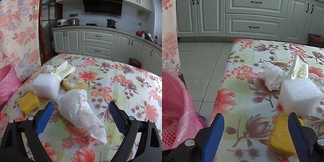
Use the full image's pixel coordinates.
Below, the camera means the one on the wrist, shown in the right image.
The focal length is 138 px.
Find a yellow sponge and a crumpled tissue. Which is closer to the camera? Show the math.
Yellow sponge: pixel (280, 140), depth ≈ 19.4 cm
Crumpled tissue: pixel (273, 77), depth ≈ 29.3 cm
Depths: 19.4 < 29.3
Answer: yellow sponge
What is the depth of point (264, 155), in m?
0.20
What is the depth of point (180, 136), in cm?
13.4
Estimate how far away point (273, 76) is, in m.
0.29
